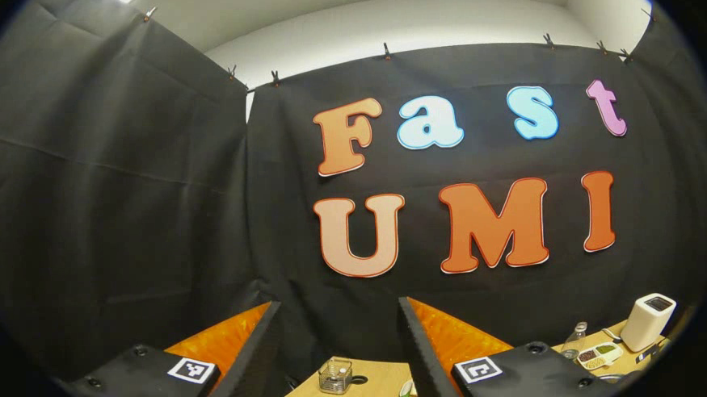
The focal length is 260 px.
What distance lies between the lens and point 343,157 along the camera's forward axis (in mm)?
751

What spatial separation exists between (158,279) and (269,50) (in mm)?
2163

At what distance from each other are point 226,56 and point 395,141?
2324 mm

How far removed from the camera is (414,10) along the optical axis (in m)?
1.45

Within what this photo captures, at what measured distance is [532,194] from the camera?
0.55m

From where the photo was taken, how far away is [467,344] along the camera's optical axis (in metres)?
0.09

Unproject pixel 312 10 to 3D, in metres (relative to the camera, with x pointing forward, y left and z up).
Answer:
(1.694, 0.338, 1.939)

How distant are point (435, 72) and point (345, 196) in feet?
1.75

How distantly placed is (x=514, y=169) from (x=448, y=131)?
0.22 m

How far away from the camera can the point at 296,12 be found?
1704mm

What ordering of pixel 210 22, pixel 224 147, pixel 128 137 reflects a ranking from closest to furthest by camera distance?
1. pixel 128 137
2. pixel 224 147
3. pixel 210 22

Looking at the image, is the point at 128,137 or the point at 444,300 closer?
the point at 128,137

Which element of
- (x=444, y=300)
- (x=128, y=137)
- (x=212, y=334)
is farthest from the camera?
(x=444, y=300)

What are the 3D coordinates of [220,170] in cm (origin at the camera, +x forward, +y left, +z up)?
(76.0, 43.7, 10.1)

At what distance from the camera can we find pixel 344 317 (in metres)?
0.73

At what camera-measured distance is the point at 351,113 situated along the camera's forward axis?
2.497 ft

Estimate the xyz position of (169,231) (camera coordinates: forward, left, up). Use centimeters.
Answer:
(54.6, 48.6, -10.9)

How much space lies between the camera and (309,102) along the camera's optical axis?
83.5 centimetres

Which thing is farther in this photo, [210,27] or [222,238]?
[210,27]

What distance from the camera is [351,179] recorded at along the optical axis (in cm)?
74.2

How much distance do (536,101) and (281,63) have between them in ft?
6.04

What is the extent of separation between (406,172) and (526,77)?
54.1 centimetres

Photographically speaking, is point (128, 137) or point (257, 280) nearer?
point (128, 137)
